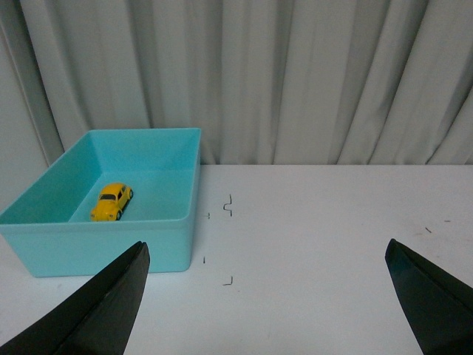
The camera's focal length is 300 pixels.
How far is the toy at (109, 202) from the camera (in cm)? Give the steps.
Actual size ≈ 4.6 cm
Opposite edges: (98, 197), (123, 209)
Apparent size = sqrt((123 - 98)^2 + (209 - 197)^2) = 28 px
Depth = focal length * actual size / apparent size = 300 * 4.6 / 28 = 49.3 cm
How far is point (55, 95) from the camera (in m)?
0.540
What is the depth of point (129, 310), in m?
0.087
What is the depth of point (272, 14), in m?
0.480
